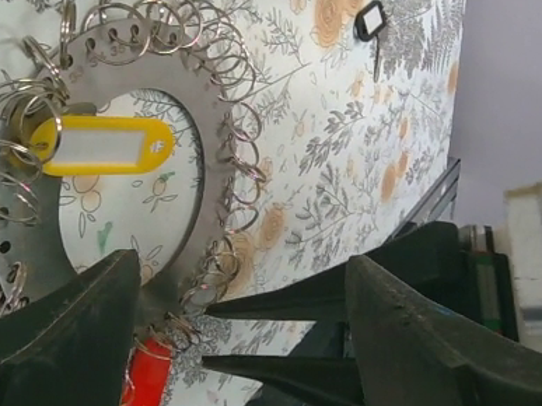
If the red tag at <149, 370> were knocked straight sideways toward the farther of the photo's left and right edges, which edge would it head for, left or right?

Right.

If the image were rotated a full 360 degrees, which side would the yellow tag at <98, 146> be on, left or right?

Left.

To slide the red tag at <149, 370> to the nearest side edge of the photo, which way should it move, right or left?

Left.

